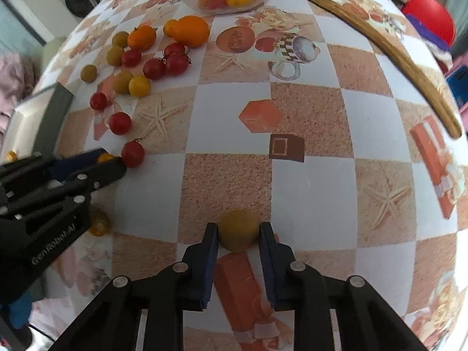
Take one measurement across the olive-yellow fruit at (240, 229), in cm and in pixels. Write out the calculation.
Real span ≈ 2.3 cm
Edge pixels: (218, 231), (259, 229)
Span in the image = √((259 − 218)² + (231 − 229)²) = 41 px
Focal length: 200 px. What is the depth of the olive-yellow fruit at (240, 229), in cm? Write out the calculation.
Distance from the camera = focal length × real span / span in the image = 200 × 2.3 / 41 = 11.2 cm
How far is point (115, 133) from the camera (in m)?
0.15
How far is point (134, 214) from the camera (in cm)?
14.3
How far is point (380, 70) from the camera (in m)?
0.15
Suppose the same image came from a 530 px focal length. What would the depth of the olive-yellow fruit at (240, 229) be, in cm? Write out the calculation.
Distance from the camera = focal length × real span / span in the image = 530 × 2.3 / 41 = 29.7 cm
